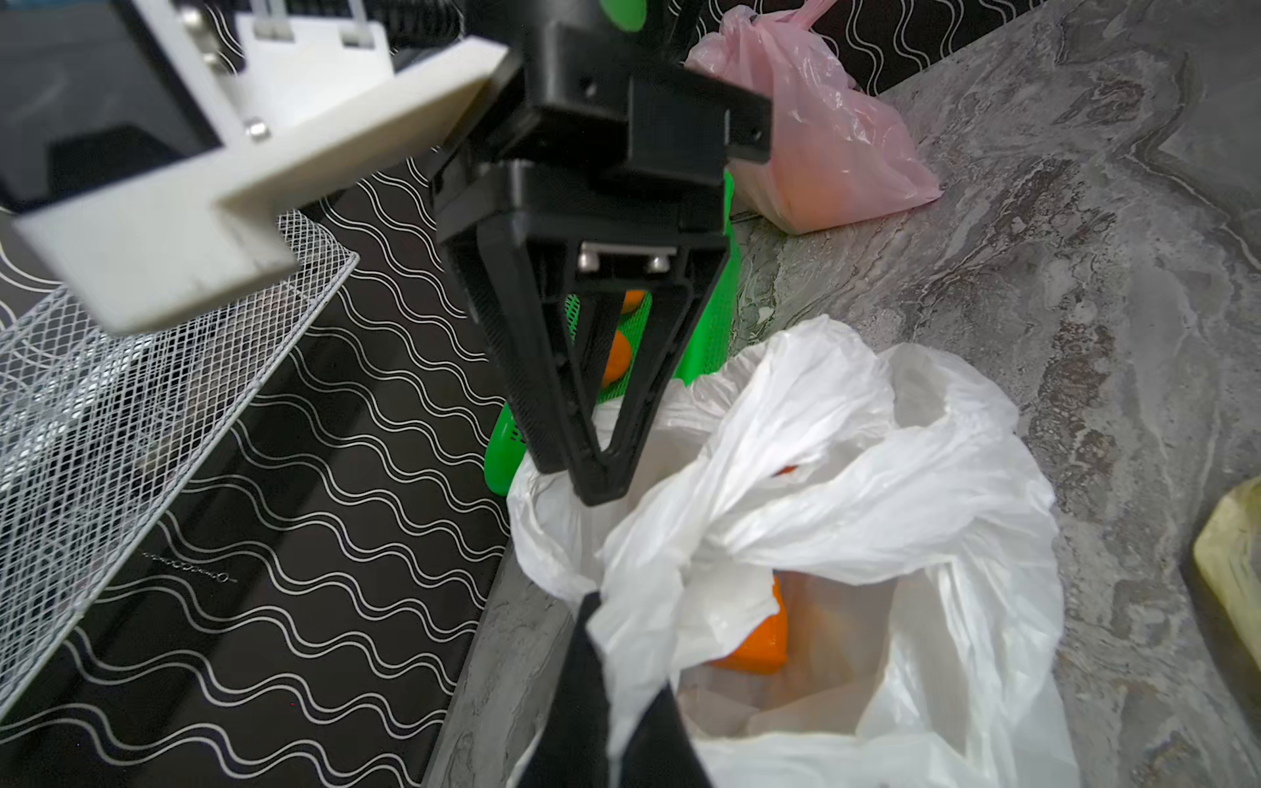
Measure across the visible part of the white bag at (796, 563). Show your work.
Actual span ≈ 15.2 cm
Opposite edges: (540, 585), (1051, 542)
Span in the image = √((1051 - 540)² + (585 - 542)²) = 513 px
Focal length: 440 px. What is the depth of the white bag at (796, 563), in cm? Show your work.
Distance = focal length × actual span / span in the image = 440 × 15.2 / 513 = 13.0 cm
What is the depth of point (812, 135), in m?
0.397
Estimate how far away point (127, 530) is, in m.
0.250
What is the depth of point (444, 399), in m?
0.562
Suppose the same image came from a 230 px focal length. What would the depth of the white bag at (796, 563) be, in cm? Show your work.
Distance = focal length × actual span / span in the image = 230 × 15.2 / 513 = 6.8 cm
